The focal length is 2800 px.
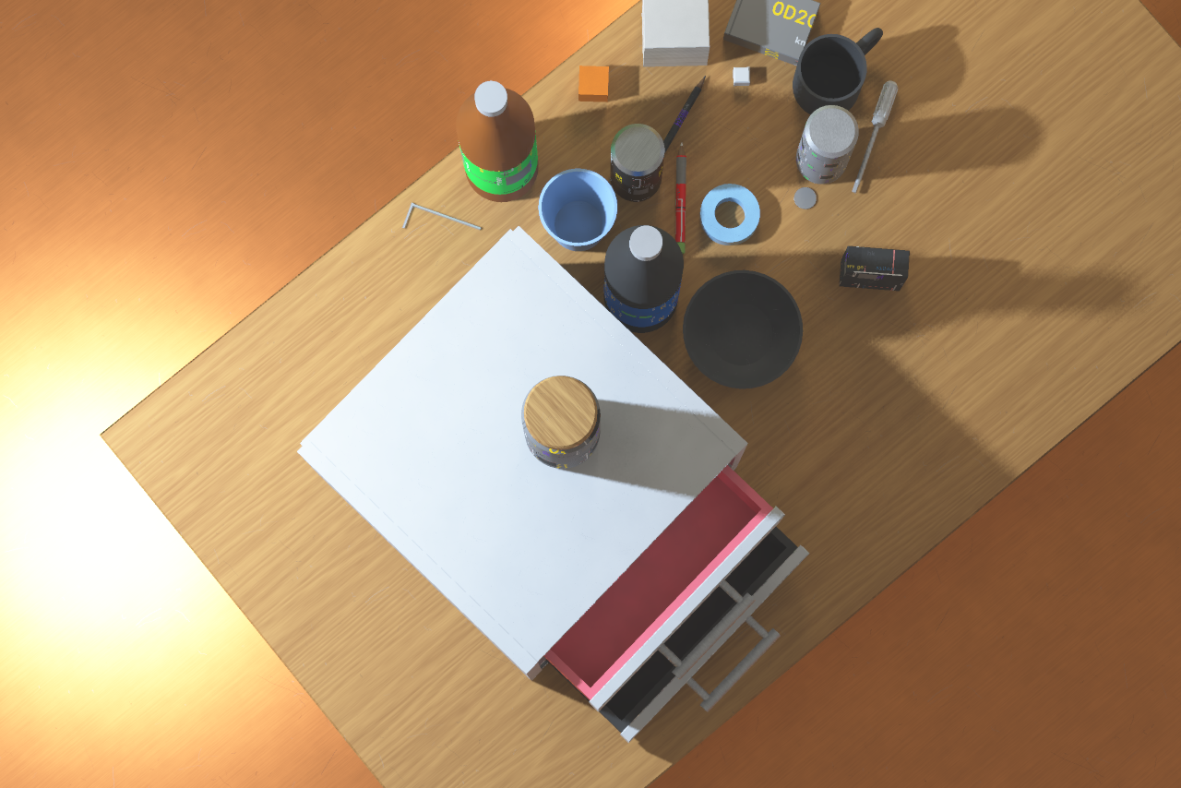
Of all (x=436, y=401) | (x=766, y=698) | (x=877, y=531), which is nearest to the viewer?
(x=436, y=401)

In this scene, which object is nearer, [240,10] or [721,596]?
[721,596]

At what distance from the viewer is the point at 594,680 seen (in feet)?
8.869

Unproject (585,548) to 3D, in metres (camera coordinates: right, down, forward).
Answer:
(-0.005, 0.145, 2.625)

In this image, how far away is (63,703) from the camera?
140.87 inches

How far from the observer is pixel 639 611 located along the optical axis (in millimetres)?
2712

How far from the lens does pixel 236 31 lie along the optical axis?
145.45 inches

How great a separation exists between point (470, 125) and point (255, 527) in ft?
1.581

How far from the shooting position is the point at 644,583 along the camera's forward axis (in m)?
2.715

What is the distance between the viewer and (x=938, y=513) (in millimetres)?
2841

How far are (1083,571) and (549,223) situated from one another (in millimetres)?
1095

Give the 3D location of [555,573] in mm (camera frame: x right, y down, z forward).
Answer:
(-32, 168, 2622)

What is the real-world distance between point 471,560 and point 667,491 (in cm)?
19.4

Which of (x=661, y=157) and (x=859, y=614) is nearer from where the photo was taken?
(x=661, y=157)

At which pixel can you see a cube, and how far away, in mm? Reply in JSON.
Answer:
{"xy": [593, 83], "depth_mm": 2870}

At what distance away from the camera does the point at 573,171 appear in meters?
2.793

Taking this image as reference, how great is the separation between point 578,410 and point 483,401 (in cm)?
17.7

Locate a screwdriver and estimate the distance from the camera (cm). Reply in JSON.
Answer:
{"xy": [877, 123], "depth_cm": 288.1}

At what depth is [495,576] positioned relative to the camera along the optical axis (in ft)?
8.600
